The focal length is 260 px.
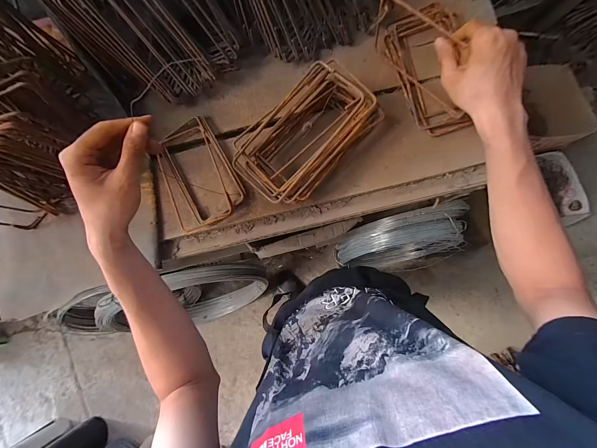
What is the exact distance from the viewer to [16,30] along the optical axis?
42.5 cm

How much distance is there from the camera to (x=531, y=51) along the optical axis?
1222mm

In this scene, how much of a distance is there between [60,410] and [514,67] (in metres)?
2.58

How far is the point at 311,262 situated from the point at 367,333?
1.18 meters

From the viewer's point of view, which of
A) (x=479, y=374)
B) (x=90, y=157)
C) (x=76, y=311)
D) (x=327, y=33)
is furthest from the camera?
(x=76, y=311)

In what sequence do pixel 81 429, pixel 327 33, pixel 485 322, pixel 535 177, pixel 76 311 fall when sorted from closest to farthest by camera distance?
1. pixel 535 177
2. pixel 327 33
3. pixel 76 311
4. pixel 485 322
5. pixel 81 429

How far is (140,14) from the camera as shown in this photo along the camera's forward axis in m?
0.38

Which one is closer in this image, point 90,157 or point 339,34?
point 90,157

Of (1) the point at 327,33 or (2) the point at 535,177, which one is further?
(1) the point at 327,33

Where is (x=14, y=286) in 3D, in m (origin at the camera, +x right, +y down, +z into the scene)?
(-0.559, 0.124, 0.515)

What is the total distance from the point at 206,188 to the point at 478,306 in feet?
4.63

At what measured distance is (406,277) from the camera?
141.1 centimetres

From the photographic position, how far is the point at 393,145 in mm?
452

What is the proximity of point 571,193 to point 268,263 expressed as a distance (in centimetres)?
152.1

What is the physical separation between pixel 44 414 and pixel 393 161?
2.55m

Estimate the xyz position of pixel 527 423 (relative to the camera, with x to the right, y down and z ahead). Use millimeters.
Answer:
(151, 131, 173)

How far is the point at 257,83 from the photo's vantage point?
51.4 centimetres

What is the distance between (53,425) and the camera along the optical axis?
157.6 centimetres

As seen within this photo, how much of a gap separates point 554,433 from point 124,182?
388 millimetres

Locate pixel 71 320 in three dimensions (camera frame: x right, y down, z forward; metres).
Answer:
(-1.008, 0.430, 1.163)

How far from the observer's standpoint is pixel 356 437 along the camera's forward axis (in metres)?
0.19

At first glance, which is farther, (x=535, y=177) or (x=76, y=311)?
(x=76, y=311)

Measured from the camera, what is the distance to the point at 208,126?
0.50 m
